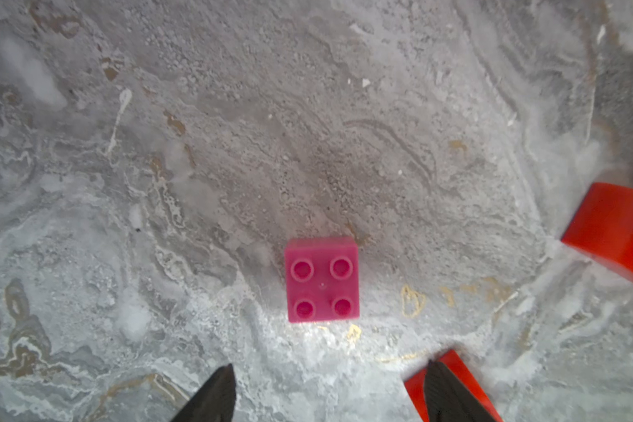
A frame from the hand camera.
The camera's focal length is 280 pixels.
To tow the red brick near column 626, row 234 toward the nearer side edge of the picture, do you pull it right?
Answer:
yes
When packing items in order from the camera's right side to its left side, would the gripper be packed after the red brick near column 626, row 234?
Answer:
yes
